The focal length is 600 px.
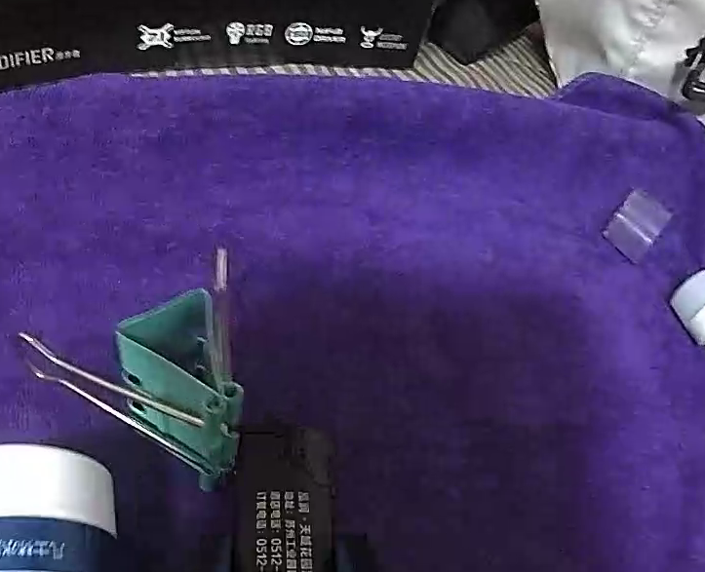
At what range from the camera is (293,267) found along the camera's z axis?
0.589ft

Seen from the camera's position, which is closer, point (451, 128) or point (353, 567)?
point (353, 567)

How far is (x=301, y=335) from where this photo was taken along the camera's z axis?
0.540 ft

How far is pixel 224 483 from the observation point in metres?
0.131

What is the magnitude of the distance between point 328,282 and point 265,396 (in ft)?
0.145

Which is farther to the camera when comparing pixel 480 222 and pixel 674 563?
pixel 480 222

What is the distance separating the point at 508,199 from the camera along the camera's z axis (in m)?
0.227

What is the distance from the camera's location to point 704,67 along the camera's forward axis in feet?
0.743

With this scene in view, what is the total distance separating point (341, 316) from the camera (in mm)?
172

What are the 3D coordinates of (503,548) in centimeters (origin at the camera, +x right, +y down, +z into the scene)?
(4.0, 6.5, 13.9)

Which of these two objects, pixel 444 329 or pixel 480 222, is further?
pixel 480 222

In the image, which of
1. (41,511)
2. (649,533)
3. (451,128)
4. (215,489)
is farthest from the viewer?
(451,128)

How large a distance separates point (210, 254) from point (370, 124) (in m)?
0.073

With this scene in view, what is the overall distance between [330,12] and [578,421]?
199 mm

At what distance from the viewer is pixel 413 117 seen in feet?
0.681

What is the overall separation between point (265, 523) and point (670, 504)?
130 mm

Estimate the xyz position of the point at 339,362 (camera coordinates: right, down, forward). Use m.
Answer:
(-0.003, 0.021, 0.162)

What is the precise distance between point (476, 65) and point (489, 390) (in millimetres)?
224

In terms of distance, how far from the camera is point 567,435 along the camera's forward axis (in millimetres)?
166

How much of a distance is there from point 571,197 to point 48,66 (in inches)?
8.78

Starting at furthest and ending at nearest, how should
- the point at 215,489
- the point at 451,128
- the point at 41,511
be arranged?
1. the point at 451,128
2. the point at 215,489
3. the point at 41,511

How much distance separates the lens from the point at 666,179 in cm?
24.8

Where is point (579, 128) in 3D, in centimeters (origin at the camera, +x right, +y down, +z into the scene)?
(9.5, -6.9, 23.3)
